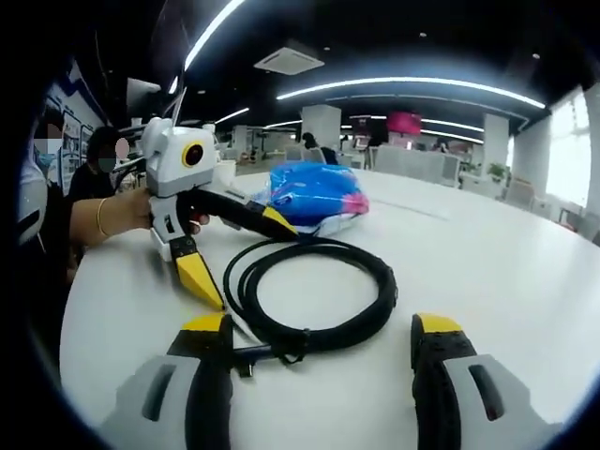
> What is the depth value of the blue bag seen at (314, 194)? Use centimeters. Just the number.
25.2
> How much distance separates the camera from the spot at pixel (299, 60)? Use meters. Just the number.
2.341
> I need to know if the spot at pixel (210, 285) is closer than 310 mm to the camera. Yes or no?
yes
